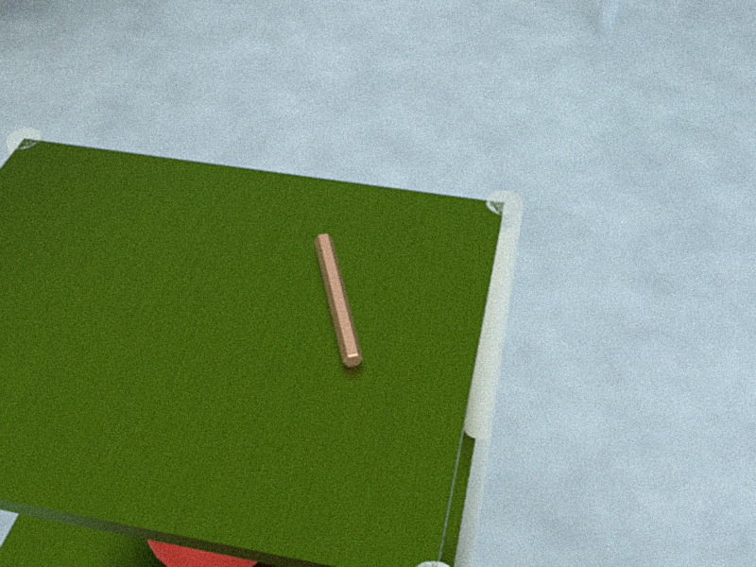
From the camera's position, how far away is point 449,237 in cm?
48.2

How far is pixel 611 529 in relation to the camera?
833 mm

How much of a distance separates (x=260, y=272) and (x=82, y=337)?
9.1cm

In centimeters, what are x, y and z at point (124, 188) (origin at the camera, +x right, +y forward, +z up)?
(-14.1, 51.2, 5.3)

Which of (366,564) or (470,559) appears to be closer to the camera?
(366,564)

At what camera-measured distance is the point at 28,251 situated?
0.48 meters

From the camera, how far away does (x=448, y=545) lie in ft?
1.92

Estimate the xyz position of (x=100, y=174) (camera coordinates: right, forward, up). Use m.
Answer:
(-0.157, 0.521, 0.062)

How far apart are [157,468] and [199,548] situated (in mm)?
39

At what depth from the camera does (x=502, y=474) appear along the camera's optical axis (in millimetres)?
874

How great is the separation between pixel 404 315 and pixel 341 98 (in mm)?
910

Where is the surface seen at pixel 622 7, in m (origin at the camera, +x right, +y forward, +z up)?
(0.393, 1.482, 0.445)

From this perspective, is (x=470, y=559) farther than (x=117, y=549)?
Yes

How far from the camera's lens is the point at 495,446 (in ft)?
2.94

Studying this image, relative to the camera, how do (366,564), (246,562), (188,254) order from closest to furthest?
(366,564) → (188,254) → (246,562)

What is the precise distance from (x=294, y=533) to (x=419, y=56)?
1.12 meters

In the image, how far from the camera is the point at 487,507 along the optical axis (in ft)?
2.79

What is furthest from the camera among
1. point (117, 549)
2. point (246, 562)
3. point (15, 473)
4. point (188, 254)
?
point (117, 549)

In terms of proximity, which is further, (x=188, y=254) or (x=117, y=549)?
(x=117, y=549)

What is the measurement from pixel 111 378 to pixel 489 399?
27.7 centimetres

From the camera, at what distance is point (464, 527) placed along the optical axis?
2.399ft

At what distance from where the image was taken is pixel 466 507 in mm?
710

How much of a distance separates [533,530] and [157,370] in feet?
1.68
